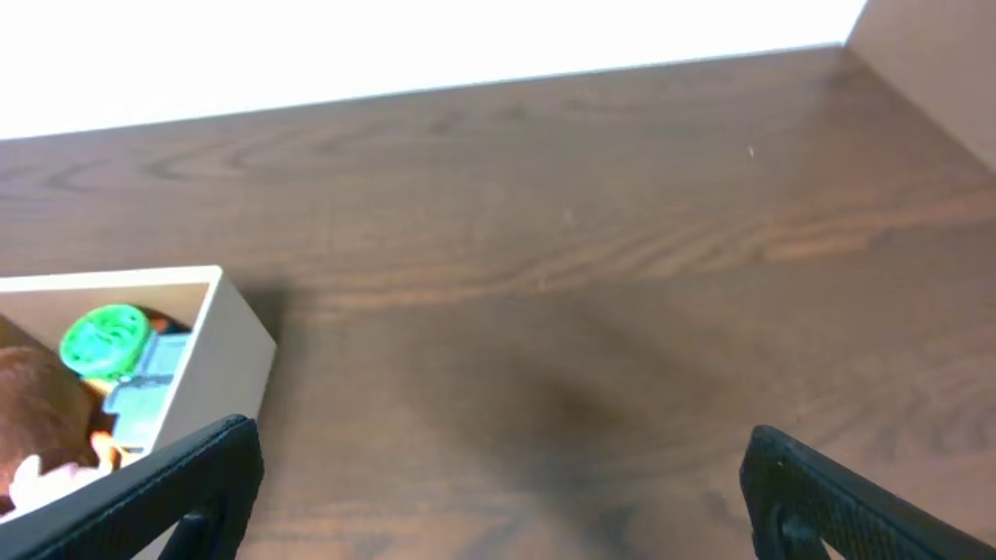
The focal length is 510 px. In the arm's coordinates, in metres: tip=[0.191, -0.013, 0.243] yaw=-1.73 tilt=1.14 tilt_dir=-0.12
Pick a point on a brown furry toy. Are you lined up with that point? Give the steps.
Brown furry toy: pixel (47, 402)
Where the gripper would land if lowered straight down: below the picture
Gap right in the picture ≈ -0.295 m
Gap up in the picture ≈ 0.109 m
Picture right, in the arm's axes = (cos(yaw), sin(yaw)) = (cos(-1.73), sin(-1.73)) = (-0.159, -0.987)
Picture up, in the arm's axes = (-sin(yaw), cos(yaw)) = (0.987, -0.159)
Move = gap right × picture right + gap up × picture up = -0.295 × (-0.159, -0.987) + 0.109 × (0.987, -0.159) = (0.154, 0.274) m
Target = tip + move = (0.191, -0.013) + (0.154, 0.274) = (0.345, 0.261) m
Length of the move = √(0.154² + 0.274²) = 0.314 m
Lined up (within 0.02 m)? 0.314 ≥ 0.02, so no
